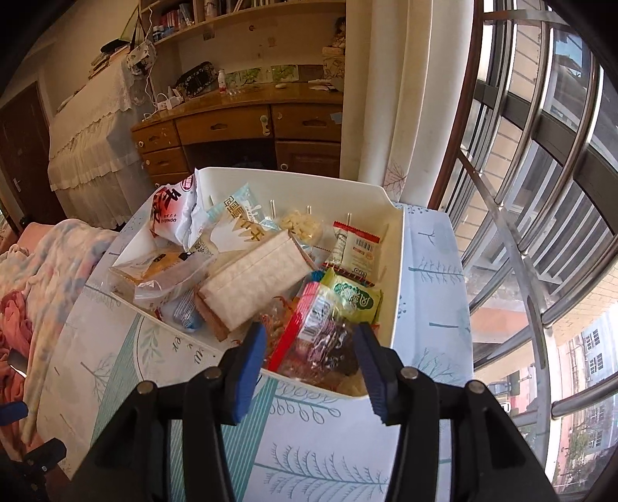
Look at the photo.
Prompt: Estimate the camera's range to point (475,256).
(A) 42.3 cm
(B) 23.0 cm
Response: A

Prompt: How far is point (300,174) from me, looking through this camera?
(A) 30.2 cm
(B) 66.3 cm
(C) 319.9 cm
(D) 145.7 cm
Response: A

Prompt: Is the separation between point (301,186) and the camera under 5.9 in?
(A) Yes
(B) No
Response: B

